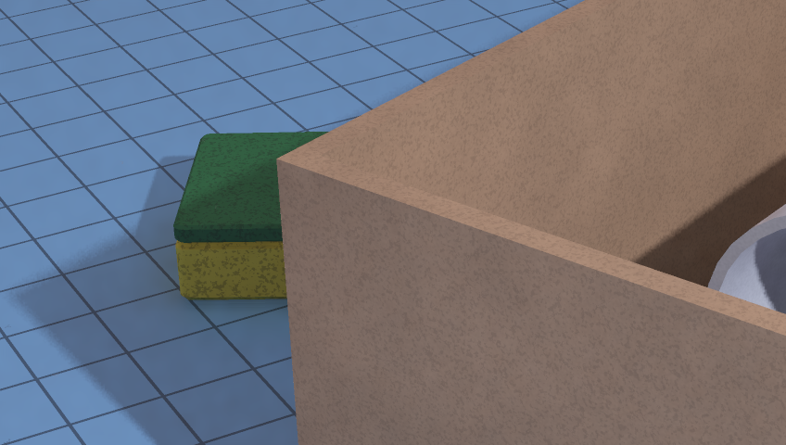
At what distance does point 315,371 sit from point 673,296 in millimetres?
108

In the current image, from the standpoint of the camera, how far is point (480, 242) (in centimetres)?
41.3

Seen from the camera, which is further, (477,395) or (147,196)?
(147,196)

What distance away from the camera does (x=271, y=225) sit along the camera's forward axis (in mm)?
621

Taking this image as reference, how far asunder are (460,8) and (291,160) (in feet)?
1.35

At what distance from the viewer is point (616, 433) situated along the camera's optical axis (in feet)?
1.34

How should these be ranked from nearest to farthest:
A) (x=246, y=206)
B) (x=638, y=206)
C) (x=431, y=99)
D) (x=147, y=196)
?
(x=431, y=99) → (x=638, y=206) → (x=246, y=206) → (x=147, y=196)

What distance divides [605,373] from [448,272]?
0.134 feet

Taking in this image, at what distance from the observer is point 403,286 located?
433mm

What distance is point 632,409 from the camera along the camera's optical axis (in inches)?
15.84

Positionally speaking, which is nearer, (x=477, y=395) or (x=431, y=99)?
(x=477, y=395)

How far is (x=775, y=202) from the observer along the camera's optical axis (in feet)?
2.02

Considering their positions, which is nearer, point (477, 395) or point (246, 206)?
point (477, 395)

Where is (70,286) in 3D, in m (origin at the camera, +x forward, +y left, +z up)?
(0.647, 0.102, -0.020)

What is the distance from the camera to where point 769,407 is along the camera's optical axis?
379 mm

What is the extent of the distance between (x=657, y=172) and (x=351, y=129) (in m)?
0.13

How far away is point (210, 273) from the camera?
62.9cm

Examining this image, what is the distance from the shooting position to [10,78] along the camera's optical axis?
0.80m

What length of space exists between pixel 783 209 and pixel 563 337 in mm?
79

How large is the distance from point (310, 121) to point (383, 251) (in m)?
0.32

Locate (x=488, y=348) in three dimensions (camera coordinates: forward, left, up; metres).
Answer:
(0.423, -0.020, -0.026)

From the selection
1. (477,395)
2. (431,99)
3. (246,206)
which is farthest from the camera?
(246,206)

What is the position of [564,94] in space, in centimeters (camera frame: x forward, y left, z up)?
(51.3, -4.3, 3.2)
